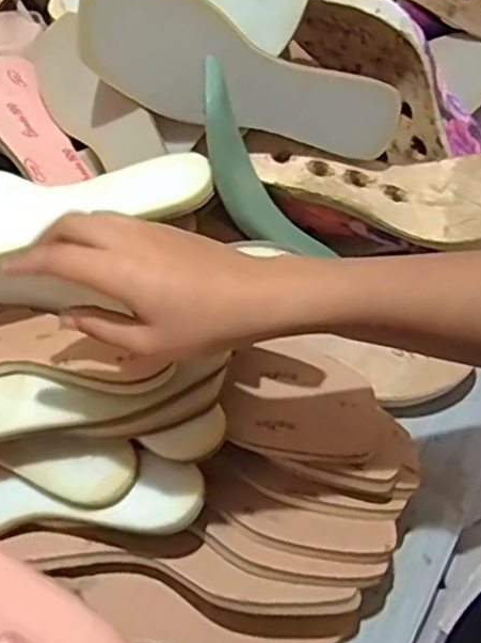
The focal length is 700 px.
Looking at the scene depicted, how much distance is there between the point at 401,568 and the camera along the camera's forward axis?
51.7 cm

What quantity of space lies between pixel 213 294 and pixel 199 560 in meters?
0.209

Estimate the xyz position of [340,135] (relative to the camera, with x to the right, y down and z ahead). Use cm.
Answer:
(7.5, -14.1, 51.8)

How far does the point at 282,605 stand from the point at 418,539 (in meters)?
0.117

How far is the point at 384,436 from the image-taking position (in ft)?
1.630

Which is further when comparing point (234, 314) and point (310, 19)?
point (310, 19)

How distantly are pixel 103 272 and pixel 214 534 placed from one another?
214 mm

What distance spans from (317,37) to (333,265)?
0.920 ft

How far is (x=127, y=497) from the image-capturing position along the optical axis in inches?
18.24

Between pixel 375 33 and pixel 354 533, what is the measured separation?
361mm

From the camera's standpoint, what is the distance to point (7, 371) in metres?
0.472

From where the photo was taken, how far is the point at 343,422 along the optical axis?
1.580ft

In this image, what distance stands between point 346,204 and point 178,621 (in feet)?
0.994

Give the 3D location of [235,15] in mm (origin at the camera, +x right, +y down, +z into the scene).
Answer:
(-4, -227, 494)

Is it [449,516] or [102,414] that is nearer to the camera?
[102,414]

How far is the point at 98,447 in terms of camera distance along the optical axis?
46.9 centimetres

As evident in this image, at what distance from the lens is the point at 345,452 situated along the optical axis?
1.549 ft

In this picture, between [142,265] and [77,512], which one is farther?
[77,512]

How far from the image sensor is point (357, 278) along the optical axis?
0.363m

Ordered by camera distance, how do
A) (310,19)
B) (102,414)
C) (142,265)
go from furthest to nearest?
(310,19), (102,414), (142,265)

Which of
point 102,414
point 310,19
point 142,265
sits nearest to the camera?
point 142,265

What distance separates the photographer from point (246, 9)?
49.0cm

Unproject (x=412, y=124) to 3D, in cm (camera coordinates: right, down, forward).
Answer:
(14.2, -16.5, 57.4)
